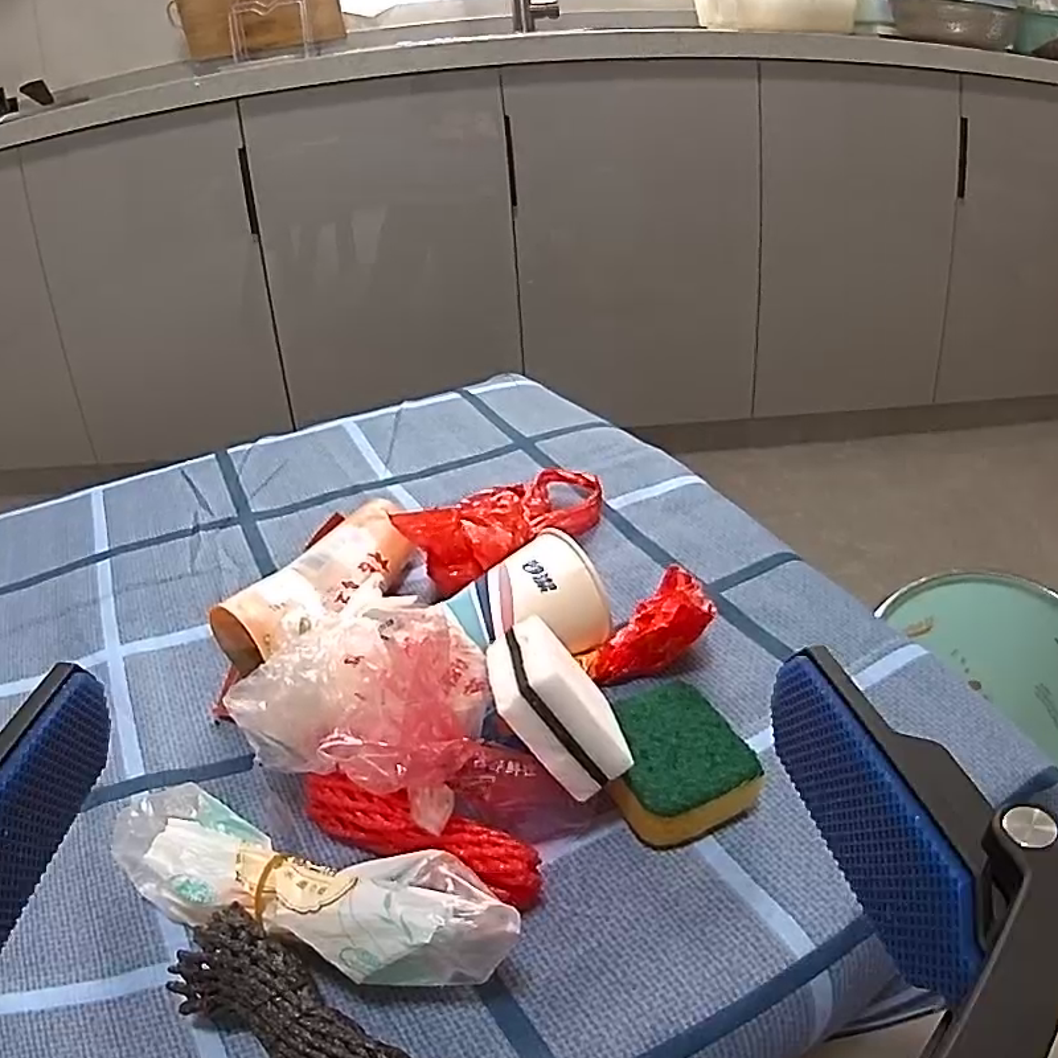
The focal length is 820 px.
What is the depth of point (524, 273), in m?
1.343
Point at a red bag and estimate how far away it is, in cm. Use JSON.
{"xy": [509, 516], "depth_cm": 47.1}
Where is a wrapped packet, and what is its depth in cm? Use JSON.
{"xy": [337, 902], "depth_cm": 23.3}
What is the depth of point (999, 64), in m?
1.081
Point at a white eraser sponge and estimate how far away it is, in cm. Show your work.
Pixel: (556, 710)
Edge pixels: (520, 739), (591, 679)
Span in the image = sqrt((591 - 520)^2 + (739 - 679)^2) = 93 px
Real span ≈ 3.4 cm
Distance from the camera = focal length * real span / span in the image = 820 * 3.4 / 93 = 30.0 cm
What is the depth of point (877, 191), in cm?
122.6
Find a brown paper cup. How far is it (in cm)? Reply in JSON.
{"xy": [311, 591], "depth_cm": 42.6}
